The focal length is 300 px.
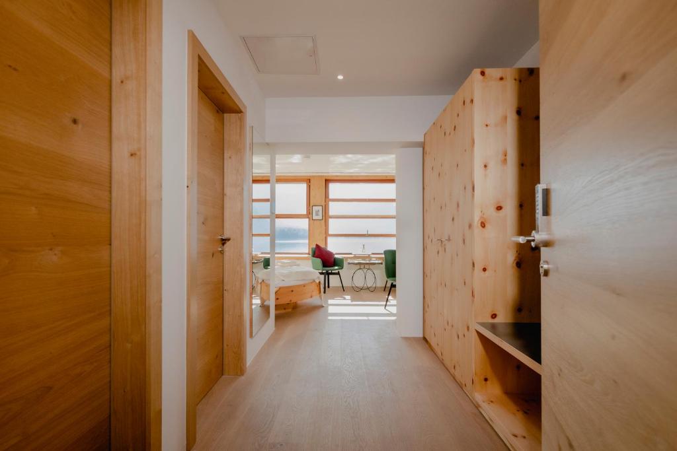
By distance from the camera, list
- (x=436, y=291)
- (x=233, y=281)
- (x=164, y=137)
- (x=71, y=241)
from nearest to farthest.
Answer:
1. (x=71, y=241)
2. (x=164, y=137)
3. (x=233, y=281)
4. (x=436, y=291)

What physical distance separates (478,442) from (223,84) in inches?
103

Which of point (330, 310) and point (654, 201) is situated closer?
point (654, 201)

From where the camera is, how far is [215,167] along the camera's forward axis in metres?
2.22

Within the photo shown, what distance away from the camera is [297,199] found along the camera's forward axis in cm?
692

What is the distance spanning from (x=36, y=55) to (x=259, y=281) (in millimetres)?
2235

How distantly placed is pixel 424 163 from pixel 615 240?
269cm

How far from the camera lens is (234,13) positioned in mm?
2006

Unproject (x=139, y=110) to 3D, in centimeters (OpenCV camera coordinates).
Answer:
(-79, -45, 117)

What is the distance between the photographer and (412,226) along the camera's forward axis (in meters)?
3.34

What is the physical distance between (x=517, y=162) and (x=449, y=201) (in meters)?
0.62

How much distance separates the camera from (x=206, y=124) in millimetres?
2059

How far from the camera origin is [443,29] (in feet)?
7.13

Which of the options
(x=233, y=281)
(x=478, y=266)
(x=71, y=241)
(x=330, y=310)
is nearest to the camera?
(x=71, y=241)

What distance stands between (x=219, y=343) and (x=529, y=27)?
3298 mm

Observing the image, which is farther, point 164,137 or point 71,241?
point 164,137

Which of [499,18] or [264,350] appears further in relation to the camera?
[264,350]

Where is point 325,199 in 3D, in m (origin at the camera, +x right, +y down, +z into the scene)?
(-0.30, -0.61, 6.87)

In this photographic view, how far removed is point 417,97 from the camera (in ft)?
10.7

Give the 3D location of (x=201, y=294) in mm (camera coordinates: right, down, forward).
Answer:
(-907, 457, 1967)

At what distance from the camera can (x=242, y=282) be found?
7.78 ft

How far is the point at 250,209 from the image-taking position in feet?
8.46

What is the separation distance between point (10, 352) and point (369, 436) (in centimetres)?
157
